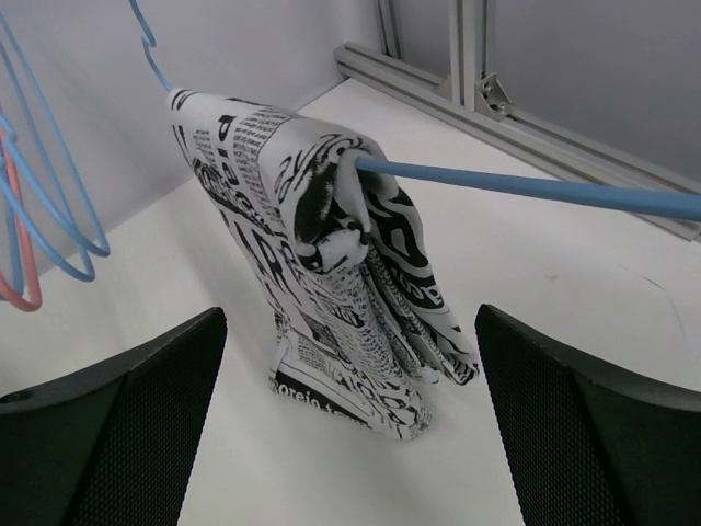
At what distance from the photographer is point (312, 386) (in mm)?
377

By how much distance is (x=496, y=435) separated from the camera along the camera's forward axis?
1.184ft

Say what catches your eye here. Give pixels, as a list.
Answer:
- newspaper-print trousers (329, 274)
- blue hanger (526, 190)

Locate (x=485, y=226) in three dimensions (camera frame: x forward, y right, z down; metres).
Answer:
(0.492, 0.151, -0.046)

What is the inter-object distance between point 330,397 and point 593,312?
25.9 centimetres

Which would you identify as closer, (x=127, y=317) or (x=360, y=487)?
(x=360, y=487)

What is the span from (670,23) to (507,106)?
0.17 m

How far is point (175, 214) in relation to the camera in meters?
0.65

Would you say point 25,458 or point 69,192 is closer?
point 25,458

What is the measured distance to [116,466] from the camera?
8.3 cm

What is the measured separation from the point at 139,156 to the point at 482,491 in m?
0.62

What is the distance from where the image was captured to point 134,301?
0.56m

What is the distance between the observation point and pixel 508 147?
54.7 cm

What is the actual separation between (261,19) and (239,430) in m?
0.57

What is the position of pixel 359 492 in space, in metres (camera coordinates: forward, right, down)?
(0.360, 0.005, 0.192)

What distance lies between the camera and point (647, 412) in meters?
0.06

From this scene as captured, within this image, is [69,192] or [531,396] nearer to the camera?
[531,396]

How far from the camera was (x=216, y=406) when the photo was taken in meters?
0.44
